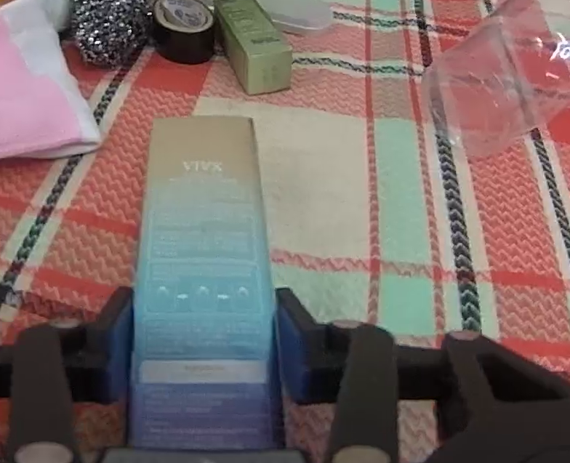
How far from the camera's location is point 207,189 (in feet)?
0.506

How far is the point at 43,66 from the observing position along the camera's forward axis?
0.674ft

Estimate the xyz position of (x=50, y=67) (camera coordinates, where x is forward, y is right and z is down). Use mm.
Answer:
(209, -100, -70)

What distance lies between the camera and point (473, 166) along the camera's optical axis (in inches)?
8.74

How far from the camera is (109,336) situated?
0.100 m

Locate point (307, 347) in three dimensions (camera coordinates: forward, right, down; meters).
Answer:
(0.103, 0.005, 0.022)

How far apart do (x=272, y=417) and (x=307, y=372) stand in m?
0.024

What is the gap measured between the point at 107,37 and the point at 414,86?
0.498 ft

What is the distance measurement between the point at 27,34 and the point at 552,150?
24.6 centimetres

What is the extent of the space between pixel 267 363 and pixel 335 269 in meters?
0.067

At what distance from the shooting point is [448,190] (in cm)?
21.2

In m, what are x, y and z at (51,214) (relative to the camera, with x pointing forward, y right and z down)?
(0.188, -0.086, -0.005)

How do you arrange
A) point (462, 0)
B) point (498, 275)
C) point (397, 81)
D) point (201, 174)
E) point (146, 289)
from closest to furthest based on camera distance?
point (146, 289), point (201, 174), point (498, 275), point (397, 81), point (462, 0)

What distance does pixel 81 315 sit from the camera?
0.162 meters

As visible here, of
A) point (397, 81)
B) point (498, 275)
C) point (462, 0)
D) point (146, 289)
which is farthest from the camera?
point (462, 0)

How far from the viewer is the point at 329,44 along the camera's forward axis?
0.278m

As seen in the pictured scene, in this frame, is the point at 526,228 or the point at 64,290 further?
the point at 526,228

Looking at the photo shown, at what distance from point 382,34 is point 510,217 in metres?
0.141

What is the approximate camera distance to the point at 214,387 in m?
0.117

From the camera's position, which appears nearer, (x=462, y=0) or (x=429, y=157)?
(x=429, y=157)

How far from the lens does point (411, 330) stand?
169mm

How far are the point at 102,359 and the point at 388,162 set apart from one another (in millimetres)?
157

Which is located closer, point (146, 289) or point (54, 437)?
point (54, 437)
